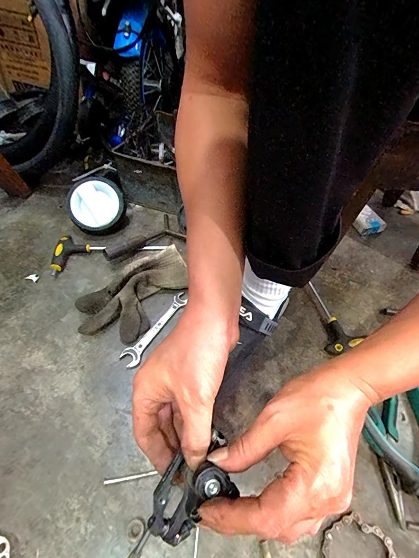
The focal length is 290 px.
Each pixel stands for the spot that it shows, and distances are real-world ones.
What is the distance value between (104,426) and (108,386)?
5.0 cm

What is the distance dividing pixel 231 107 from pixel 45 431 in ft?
1.411

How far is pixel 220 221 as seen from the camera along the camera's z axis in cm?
27.0

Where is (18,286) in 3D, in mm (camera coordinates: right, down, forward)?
(-323, 13, 494)

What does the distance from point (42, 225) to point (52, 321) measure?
9.30 inches

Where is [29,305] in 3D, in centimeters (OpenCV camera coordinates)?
(-29.3, 4.3, 47.6)

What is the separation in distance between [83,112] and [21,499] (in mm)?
727

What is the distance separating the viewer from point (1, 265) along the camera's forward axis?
51.7 centimetres

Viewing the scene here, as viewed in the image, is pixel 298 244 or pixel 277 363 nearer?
pixel 298 244

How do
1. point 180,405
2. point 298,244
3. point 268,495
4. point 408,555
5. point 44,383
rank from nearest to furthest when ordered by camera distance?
point 268,495 < point 180,405 < point 298,244 < point 408,555 < point 44,383

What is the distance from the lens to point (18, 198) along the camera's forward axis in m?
0.647

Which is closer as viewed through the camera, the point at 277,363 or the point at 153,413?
the point at 153,413

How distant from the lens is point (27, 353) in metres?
0.425

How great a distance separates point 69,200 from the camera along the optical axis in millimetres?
554

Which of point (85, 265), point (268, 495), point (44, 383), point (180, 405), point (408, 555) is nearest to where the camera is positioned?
point (268, 495)

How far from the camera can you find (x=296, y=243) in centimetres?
27.4

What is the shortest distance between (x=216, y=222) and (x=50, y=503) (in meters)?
0.352

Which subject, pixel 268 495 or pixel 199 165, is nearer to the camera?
pixel 268 495

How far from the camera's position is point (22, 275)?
1.667ft

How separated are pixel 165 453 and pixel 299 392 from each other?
12.7cm

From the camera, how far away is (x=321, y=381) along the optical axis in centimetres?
23.3

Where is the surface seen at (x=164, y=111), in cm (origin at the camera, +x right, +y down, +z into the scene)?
(-11.4, -42.0, 73.2)

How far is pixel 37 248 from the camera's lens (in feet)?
1.822
